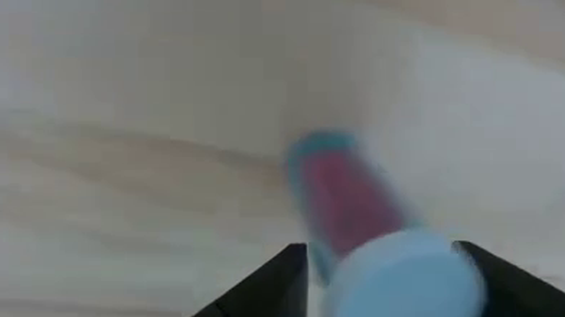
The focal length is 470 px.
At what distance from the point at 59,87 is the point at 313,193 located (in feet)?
0.208

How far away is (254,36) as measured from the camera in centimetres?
11.6

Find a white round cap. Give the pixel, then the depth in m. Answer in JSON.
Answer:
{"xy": [368, 277], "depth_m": 0.073}

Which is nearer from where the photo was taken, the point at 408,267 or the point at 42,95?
the point at 408,267

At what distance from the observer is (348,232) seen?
0.291 ft

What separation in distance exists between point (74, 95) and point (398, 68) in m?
0.081

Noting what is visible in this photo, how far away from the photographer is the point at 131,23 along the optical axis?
0.366ft

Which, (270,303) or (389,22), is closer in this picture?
(270,303)

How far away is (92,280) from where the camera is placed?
0.441 ft

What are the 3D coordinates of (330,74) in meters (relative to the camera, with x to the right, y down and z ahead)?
(0.013, -0.022, 0.122)

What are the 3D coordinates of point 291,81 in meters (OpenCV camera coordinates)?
(0.003, -0.020, 0.122)

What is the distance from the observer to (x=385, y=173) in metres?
0.136

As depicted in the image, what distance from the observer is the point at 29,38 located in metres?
0.110

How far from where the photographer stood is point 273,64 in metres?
0.119

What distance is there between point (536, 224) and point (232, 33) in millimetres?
119

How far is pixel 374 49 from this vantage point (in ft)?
0.399

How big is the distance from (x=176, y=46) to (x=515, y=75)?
3.68 inches
